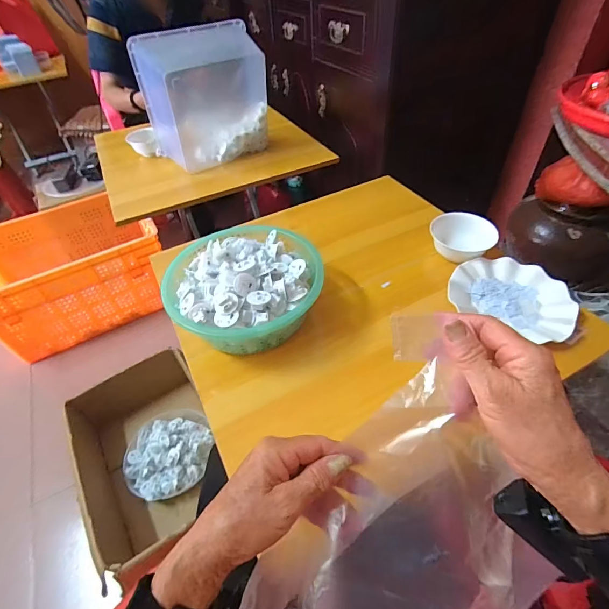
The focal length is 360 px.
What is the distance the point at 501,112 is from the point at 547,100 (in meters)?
0.128

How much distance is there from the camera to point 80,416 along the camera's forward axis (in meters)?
0.905

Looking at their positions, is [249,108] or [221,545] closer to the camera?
[221,545]

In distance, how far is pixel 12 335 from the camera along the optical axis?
1111 mm

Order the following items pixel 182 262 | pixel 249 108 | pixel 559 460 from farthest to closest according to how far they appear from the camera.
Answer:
1. pixel 249 108
2. pixel 182 262
3. pixel 559 460

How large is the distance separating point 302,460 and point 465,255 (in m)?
0.519

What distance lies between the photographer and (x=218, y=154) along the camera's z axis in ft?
3.294

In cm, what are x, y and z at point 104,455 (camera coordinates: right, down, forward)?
(-52.2, 39.4, 95.2)

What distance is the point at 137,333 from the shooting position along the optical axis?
1.327 m

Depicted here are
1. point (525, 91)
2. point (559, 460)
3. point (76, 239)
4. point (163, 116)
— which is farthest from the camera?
point (76, 239)

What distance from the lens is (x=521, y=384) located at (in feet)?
0.797

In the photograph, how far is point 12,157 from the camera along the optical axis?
202.0 centimetres

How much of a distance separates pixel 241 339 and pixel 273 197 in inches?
42.09

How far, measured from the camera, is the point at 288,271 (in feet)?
1.793

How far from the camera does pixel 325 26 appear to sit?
38.25 inches

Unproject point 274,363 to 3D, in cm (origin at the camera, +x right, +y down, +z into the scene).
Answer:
(-4.5, 9.0, 55.5)

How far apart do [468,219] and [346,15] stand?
63.9cm

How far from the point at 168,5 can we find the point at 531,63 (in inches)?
49.12

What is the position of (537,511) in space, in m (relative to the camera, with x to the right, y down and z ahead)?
(0.171, 0.153, 0.268)

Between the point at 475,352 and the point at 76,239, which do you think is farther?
the point at 76,239

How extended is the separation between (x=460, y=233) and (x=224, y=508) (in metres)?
0.593

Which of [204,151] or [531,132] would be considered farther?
[531,132]

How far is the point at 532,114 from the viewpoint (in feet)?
3.697
